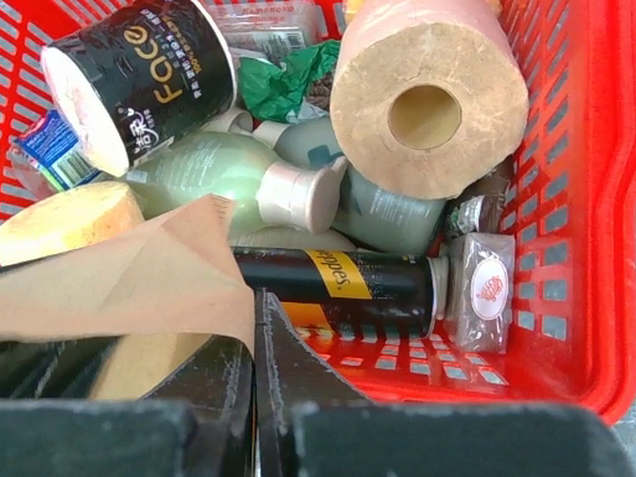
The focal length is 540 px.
Which object, point [299, 67] or point [505, 254], has more distance to the camera?
point [299, 67]
Find the depth of point [383, 89].
30.9 cm
What's the z-distance of point [47, 65] from the camera?
34.2 cm
Estimate how far from the lens point [521, 16] is.
34.4 cm
In this picture, how far from the camera is point [368, 130]?
32.6 cm
